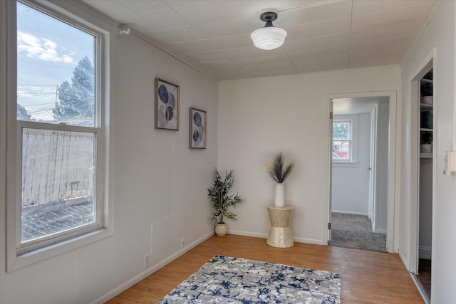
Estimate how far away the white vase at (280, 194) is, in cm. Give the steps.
Edges: (279, 183), (279, 207)
True span ≈ 32.3 cm
Apparent span = 207 - 183 = 24 px
Focal length ≈ 290 px
Distance from the camera = focal length · true span / apparent span = 290 · 32.3 / 24 = 390.3 cm
